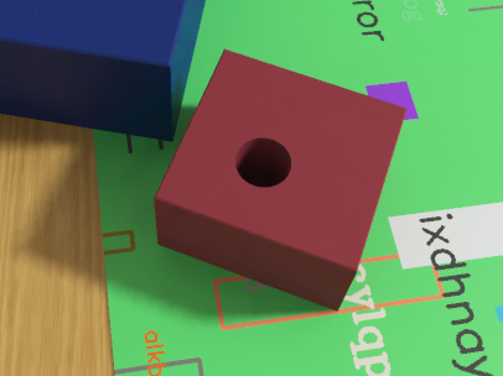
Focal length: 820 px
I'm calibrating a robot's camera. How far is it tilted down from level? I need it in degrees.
63°
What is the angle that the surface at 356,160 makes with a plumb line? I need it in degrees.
90°
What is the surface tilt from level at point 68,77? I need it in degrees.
90°
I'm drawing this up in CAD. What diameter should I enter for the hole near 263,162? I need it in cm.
1.8 cm
